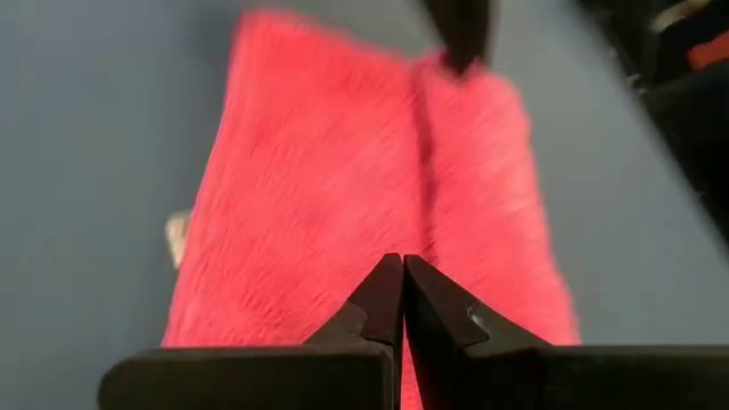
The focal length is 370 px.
Is the spot at (x=111, y=287) located more distant from the camera compared to the spot at (x=625, y=331)?
=> Nope.
Distance from camera to the spot at (x=469, y=308): does it exceed 10 centimeters?
=> Nope.
So how far away from us is the spot at (x=223, y=355) in this picture?
=> 3.5 centimeters.
If you measured straight from the spot at (x=223, y=355) to the spot at (x=158, y=384) with a ruler, what would you get?
=> 0.8 centimeters.
Let me check the distance from the spot at (x=362, y=35) to the spot at (x=111, y=287).
=> 20.3 centimeters.
